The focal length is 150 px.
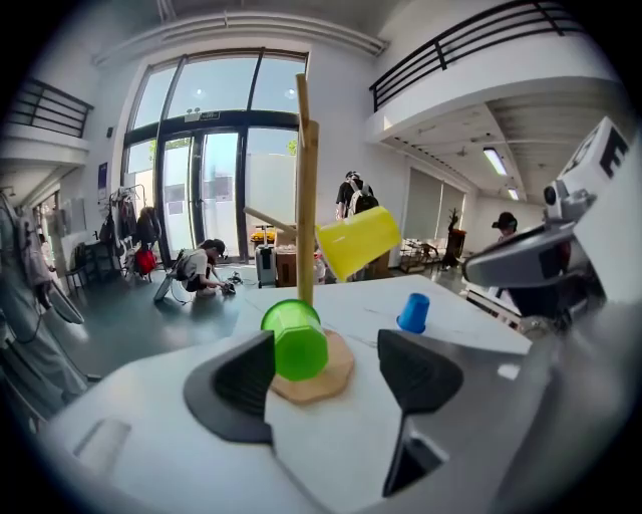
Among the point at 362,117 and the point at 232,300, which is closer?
the point at 232,300

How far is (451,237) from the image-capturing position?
334.9 cm

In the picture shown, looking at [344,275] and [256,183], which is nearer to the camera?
[344,275]

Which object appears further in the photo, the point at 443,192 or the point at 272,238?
the point at 443,192

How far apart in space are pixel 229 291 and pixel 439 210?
5.07 m

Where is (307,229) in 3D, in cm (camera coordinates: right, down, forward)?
(-2.0, -2.9, 16.4)

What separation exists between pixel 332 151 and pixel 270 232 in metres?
1.69

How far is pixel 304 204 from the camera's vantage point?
6.17 inches

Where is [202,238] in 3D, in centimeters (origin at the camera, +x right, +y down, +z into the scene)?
(-210.5, -30.3, 215.5)

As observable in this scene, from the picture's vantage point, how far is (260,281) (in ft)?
5.72

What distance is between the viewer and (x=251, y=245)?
2.49 m

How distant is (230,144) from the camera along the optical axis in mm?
1903

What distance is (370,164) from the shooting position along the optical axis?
2484 millimetres

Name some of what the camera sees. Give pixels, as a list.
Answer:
- green cup (298, 339)
- glass doors (216, 210)

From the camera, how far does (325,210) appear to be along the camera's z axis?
2502 millimetres

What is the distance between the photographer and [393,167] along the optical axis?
264.1 cm

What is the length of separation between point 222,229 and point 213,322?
66.38 inches

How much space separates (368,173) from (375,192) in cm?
38.1
